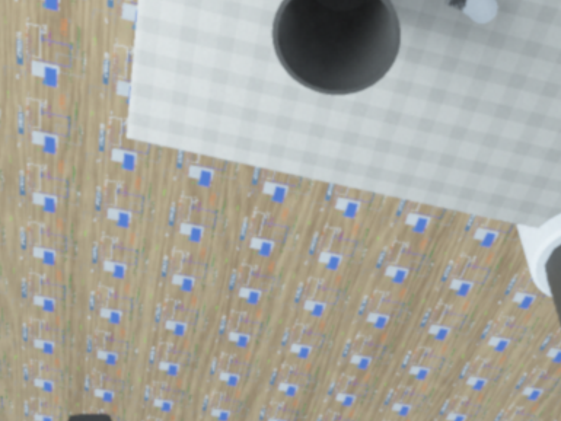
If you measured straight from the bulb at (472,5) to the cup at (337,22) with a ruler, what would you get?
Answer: 0.09 m
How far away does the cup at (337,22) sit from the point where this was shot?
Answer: 0.43 m
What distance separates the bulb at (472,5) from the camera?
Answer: 0.42 m
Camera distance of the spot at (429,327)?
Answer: 1.90 m
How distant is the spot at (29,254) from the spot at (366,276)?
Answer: 0.89 m
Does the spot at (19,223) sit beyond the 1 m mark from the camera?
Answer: yes
